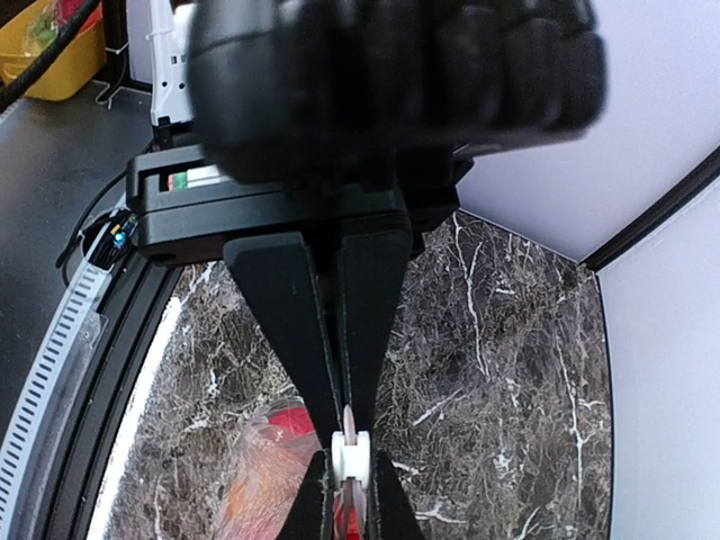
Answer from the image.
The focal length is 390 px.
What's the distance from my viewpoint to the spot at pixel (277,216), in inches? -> 3.6 inches
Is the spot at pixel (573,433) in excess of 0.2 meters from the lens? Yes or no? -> yes
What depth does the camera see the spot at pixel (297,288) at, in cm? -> 9.3 centimeters
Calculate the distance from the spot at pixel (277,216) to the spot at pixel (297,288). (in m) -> 0.018 meters
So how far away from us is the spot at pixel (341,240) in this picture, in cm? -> 9.4 centimeters
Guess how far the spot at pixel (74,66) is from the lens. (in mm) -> 469 millimeters
